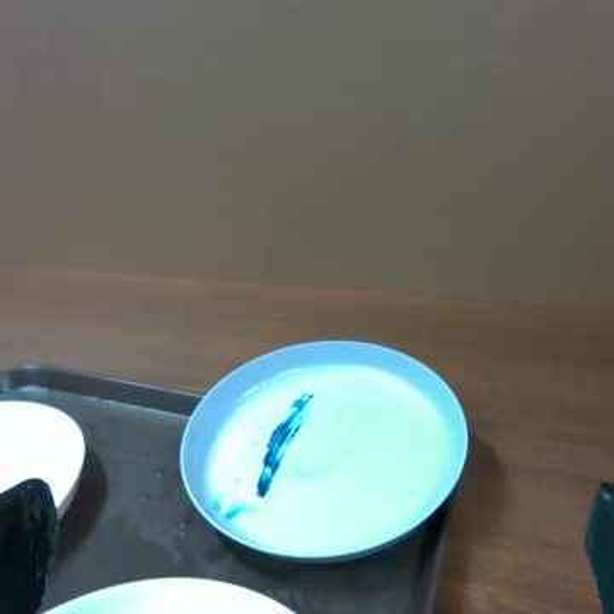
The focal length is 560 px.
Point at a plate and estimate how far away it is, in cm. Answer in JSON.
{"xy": [324, 444], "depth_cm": 37.5}
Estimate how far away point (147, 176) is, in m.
0.660
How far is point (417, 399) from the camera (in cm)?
40.0
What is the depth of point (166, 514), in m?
0.341
